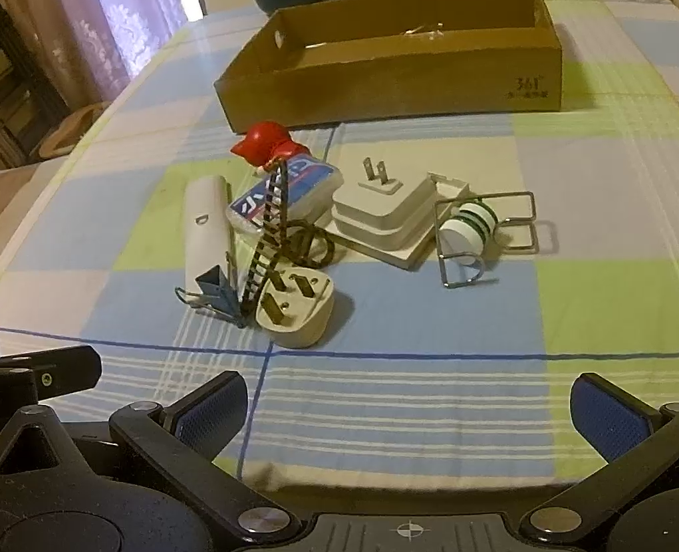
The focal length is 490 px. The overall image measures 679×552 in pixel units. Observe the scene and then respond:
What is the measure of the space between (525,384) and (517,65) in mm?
279

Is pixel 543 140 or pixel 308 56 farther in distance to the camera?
pixel 308 56

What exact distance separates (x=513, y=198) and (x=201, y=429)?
1.014 feet

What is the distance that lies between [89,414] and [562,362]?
0.315m

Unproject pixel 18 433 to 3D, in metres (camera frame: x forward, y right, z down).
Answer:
(0.073, -0.059, 0.028)

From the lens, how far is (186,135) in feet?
1.766

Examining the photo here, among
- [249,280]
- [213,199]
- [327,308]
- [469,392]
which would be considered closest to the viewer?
[469,392]

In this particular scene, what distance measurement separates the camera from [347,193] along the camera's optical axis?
35.4cm

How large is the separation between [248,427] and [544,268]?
211 mm

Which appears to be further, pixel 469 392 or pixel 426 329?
pixel 426 329

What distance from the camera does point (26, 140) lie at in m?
1.965

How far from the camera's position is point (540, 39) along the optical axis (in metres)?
0.498

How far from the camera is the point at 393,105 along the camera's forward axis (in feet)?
1.459

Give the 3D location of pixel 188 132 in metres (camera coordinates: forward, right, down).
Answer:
(0.543, -0.178, -0.163)

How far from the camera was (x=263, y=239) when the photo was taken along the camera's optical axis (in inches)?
13.58

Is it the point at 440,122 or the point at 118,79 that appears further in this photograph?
the point at 118,79

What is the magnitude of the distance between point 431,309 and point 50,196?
491 mm

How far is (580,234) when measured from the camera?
1.028 ft

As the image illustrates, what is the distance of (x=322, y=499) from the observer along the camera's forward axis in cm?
24.5

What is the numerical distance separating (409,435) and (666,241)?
0.219 metres

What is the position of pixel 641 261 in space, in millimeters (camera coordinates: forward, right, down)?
(285, 197, -9)

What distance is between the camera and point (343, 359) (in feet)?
0.981

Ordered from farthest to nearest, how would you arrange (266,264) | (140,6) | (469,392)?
(140,6) → (266,264) → (469,392)
